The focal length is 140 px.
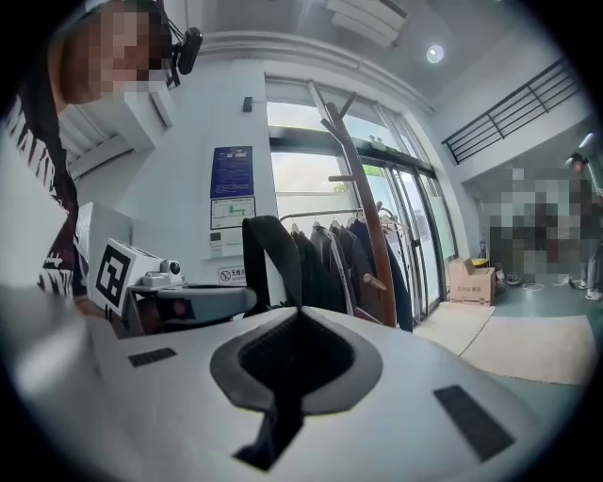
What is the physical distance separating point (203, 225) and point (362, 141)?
2169 mm

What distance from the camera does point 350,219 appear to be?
1.013 metres

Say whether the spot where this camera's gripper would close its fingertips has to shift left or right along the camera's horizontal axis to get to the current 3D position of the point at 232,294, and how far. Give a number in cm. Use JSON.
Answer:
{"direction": "left", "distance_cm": 6.1}

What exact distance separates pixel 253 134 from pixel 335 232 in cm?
104.7

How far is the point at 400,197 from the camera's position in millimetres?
1734

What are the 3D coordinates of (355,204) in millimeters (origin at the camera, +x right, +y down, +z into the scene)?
(602, -385, 1491)

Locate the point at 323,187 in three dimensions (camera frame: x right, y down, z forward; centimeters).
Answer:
(24.6, -56.9, 149.9)

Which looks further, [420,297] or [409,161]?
[409,161]

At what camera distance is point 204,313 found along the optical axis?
114mm

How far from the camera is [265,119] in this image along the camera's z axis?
41.56 inches

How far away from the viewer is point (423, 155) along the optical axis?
2.394 m

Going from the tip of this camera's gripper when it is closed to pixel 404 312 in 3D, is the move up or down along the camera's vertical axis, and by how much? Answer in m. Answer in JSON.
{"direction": "down", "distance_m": 0.362}

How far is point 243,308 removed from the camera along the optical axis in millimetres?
127

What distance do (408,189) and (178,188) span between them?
285.6cm

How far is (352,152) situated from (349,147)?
18 millimetres

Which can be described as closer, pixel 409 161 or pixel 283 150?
pixel 283 150

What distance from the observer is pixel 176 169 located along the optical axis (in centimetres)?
80.1

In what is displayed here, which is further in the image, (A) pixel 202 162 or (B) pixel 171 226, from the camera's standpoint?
(A) pixel 202 162

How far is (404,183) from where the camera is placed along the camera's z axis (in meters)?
1.903

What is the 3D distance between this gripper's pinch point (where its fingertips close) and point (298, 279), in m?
0.023

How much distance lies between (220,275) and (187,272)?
22.6 cm

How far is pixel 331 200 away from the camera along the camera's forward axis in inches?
58.57

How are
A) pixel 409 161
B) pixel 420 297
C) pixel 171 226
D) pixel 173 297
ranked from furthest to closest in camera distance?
pixel 409 161, pixel 420 297, pixel 171 226, pixel 173 297

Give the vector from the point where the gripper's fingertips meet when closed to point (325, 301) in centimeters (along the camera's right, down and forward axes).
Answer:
(12.1, 23.9, 52.3)

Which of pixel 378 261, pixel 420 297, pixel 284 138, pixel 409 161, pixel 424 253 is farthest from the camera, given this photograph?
pixel 409 161

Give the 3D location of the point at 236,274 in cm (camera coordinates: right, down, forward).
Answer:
(-40.5, 21.8, 82.5)

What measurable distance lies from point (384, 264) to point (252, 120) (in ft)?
4.827
